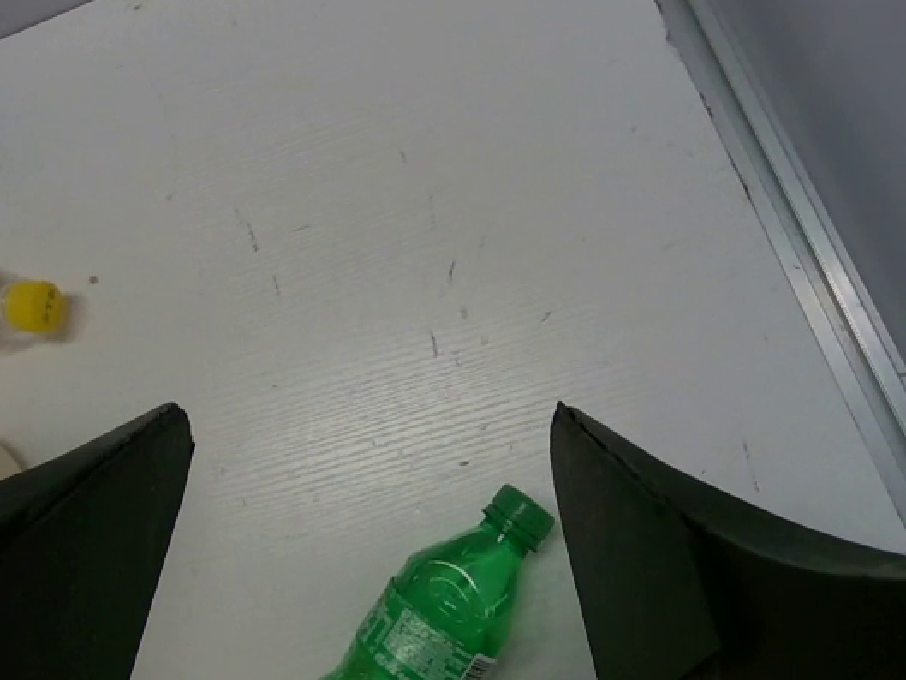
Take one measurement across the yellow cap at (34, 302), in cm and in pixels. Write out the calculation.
Actual size ~ 3.0 cm
Edge pixels: (33, 330), (36, 281)
Size in the image = sqrt((36 - 33)**2 + (330 - 281)**2) = 49 px
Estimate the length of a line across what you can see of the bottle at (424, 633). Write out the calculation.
Actual size ~ 5.6 cm
Edge pixels: (379, 599), (483, 677)
Size in the image = sqrt((483 - 379)**2 + (677 - 599)**2) = 130 px
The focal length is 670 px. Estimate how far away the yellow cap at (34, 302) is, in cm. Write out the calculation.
Depth = focal length * actual size / size in the image = 670 * 3.0 / 49 = 41.0 cm
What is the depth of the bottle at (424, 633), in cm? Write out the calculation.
Depth = focal length * actual size / size in the image = 670 * 5.6 / 130 = 28.9 cm
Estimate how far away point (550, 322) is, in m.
0.368
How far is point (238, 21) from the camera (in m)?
0.454
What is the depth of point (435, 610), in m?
0.293
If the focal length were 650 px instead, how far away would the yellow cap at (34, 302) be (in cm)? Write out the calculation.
Depth = focal length * actual size / size in the image = 650 * 3.0 / 49 = 39.8 cm
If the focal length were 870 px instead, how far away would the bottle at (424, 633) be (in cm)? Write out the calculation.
Depth = focal length * actual size / size in the image = 870 * 5.6 / 130 = 37.5 cm
